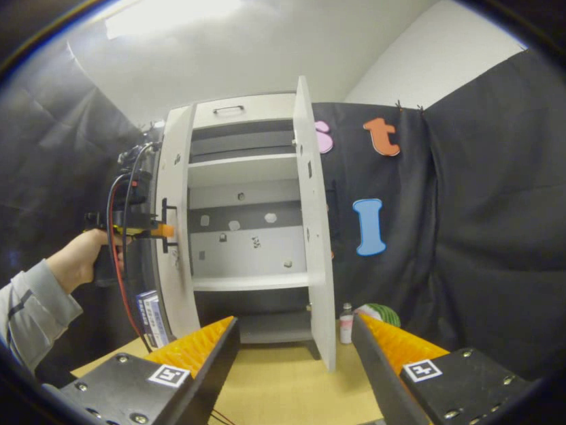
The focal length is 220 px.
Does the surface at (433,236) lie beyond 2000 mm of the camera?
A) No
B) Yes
A
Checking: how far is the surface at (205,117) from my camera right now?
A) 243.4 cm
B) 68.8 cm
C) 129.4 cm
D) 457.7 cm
B
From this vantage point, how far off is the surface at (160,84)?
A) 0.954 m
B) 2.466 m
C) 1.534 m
C
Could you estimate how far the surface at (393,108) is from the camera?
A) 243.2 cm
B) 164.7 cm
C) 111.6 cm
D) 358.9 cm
C
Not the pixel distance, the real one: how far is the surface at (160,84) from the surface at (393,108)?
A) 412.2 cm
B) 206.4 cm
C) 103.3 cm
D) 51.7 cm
B
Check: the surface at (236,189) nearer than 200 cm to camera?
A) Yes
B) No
A
